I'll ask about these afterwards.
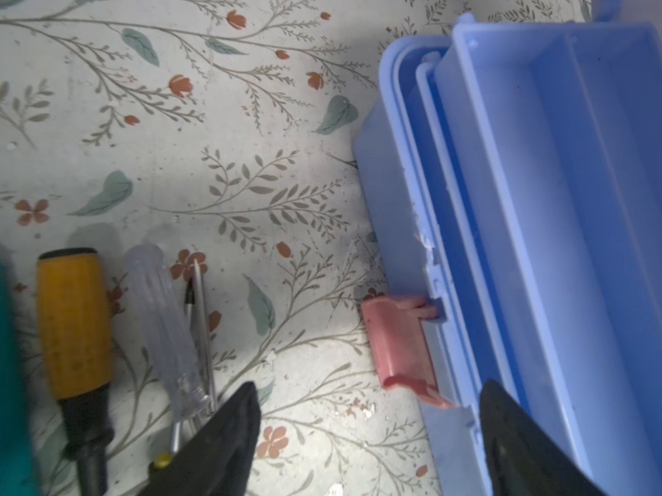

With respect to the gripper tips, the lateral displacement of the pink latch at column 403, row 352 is 1.9 centimetres to the right.
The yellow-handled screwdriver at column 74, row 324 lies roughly 12.5 centimetres from the fingertips.
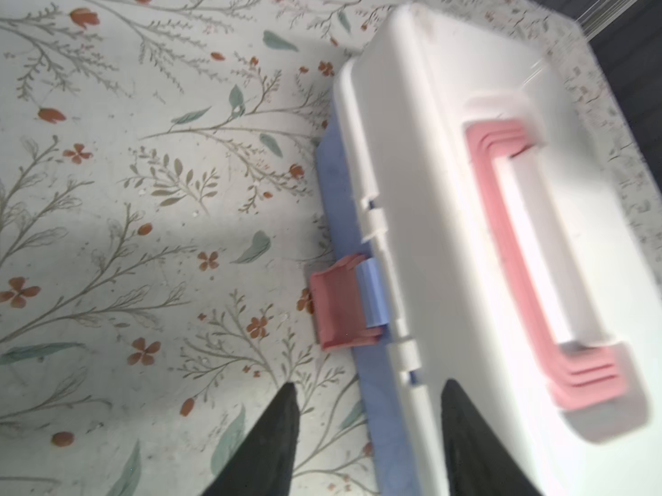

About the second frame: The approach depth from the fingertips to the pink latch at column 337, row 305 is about 8.7 centimetres.
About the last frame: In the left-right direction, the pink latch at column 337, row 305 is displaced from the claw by 1.7 centimetres to the left.
